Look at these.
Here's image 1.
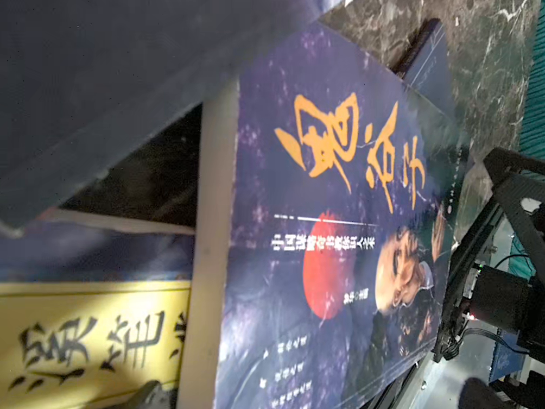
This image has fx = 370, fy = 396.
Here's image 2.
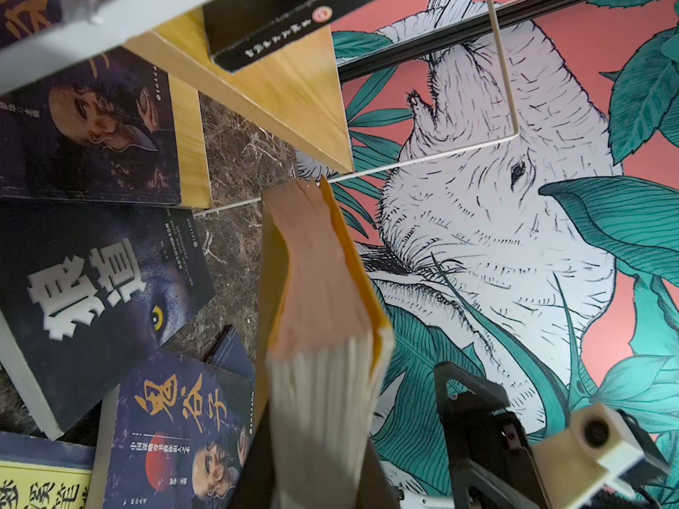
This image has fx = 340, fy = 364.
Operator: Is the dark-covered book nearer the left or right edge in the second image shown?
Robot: left
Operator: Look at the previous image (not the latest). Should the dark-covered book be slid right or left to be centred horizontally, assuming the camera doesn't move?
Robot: right
